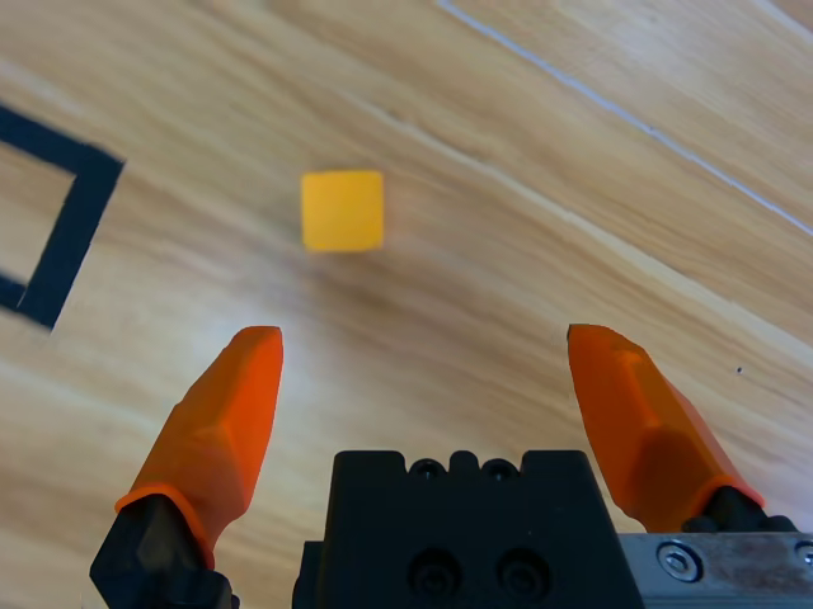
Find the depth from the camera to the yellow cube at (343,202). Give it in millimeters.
282mm
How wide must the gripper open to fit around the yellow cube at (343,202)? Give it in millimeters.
45mm
